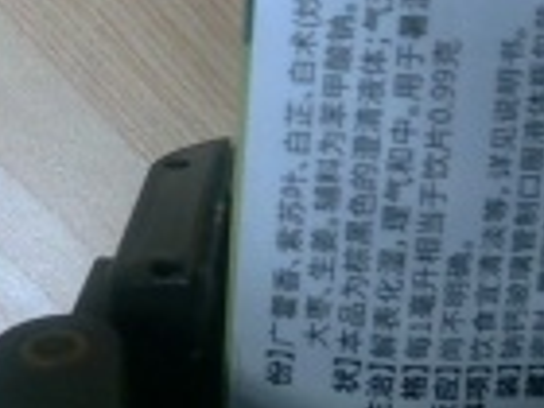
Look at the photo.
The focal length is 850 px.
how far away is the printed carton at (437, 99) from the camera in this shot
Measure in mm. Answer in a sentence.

From the lens, the printed carton at (437, 99) is about 66 millimeters away.

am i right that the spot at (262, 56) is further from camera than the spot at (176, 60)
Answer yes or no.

No.

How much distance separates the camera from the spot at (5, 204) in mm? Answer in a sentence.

Along the camera's viewing axis, the spot at (5, 204) is 154 millimeters out.

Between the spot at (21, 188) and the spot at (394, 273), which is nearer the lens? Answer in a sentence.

In the comparison between the spot at (394, 273) and the spot at (21, 188), the closer to the camera is the spot at (394, 273).

